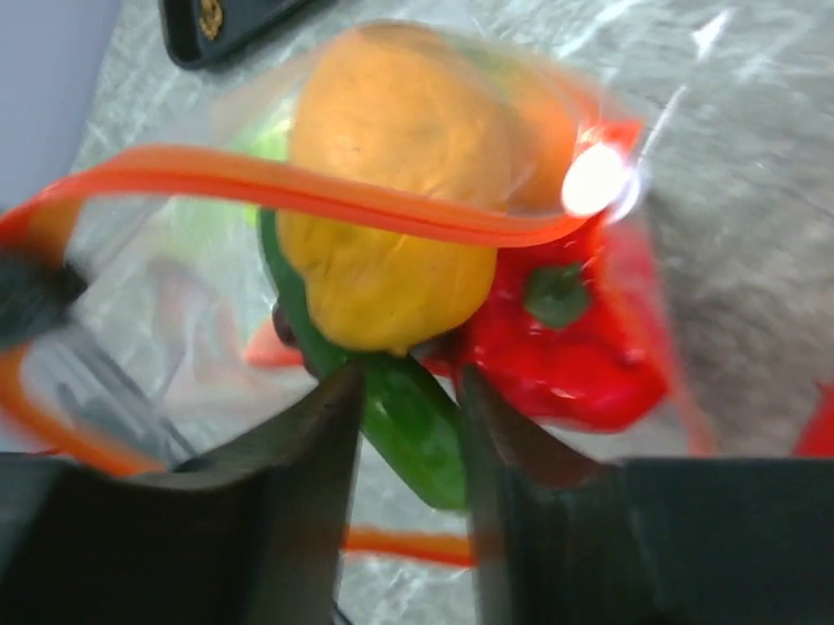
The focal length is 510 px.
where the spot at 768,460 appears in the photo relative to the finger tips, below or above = below
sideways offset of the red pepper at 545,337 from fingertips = right by 3.8 centimetres
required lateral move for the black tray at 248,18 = left
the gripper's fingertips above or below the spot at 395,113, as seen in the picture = below
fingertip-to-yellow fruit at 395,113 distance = 7.1 centimetres
